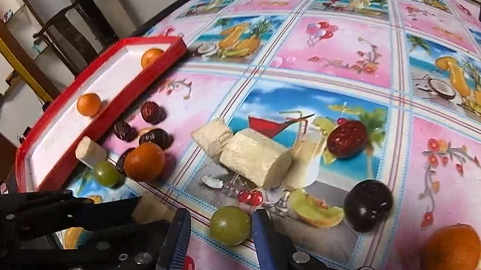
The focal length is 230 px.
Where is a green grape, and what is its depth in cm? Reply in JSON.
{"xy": [229, 225], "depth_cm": 12.1}
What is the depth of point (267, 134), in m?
0.171
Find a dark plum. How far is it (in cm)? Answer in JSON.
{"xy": [368, 205], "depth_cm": 9.8}
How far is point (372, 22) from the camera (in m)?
0.211
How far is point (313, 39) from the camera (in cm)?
22.3
